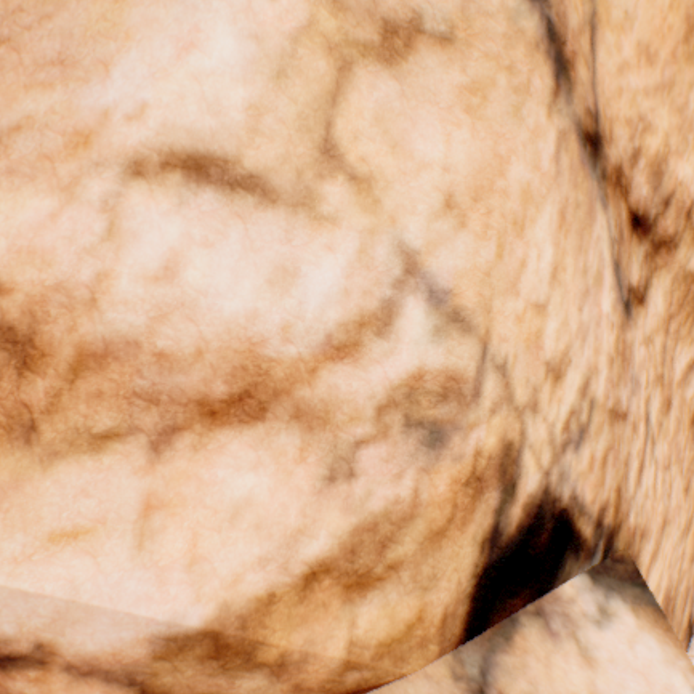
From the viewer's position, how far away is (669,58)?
4158 millimetres

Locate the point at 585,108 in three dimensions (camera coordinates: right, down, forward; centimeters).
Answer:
(141, -144, 333)

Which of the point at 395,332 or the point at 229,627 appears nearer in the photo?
the point at 229,627

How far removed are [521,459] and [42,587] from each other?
2287mm

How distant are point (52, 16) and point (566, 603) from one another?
456 cm

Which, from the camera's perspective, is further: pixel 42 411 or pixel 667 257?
pixel 667 257

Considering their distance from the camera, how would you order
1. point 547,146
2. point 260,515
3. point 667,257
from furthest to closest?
point 667,257 → point 547,146 → point 260,515

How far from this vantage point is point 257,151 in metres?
2.00

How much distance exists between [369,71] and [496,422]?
5.65 ft

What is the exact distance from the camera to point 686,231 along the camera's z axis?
499 centimetres

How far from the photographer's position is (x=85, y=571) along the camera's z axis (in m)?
1.59

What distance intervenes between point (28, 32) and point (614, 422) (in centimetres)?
405

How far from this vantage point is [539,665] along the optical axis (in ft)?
11.8

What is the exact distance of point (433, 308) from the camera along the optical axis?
7.75ft

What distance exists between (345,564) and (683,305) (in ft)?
15.4

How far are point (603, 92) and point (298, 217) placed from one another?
2643mm

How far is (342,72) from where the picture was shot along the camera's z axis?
7.28 feet

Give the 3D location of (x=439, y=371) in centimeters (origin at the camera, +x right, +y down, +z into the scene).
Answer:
(40, 11, 236)

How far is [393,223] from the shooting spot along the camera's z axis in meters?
2.29

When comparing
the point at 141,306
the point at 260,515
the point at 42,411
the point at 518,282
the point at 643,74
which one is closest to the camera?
the point at 42,411

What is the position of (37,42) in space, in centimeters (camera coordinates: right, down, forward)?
(-126, -124, 199)

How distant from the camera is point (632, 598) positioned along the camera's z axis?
3851 millimetres
